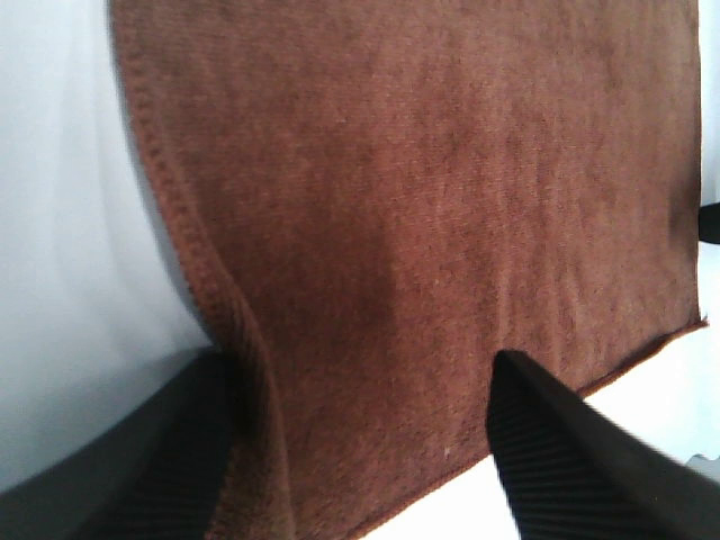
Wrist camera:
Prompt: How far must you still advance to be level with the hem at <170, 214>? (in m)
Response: Close to 0.009 meters.

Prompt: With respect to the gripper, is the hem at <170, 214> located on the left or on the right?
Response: Hmm, left.

